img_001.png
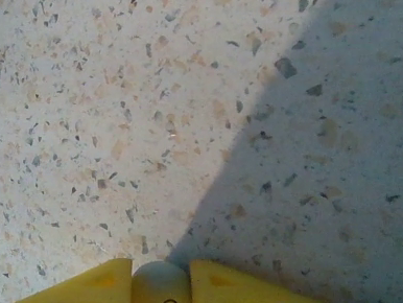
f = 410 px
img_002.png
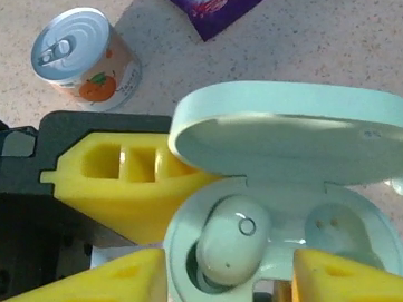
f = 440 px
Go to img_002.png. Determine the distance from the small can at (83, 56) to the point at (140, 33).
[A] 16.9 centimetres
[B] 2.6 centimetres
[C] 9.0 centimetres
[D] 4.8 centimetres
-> [C]
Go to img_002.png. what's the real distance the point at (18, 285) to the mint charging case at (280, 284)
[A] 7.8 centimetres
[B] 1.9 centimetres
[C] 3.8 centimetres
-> [A]
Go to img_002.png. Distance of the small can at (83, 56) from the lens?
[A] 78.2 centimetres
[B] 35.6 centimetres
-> [B]
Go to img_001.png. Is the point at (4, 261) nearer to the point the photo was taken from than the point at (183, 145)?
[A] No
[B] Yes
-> [A]
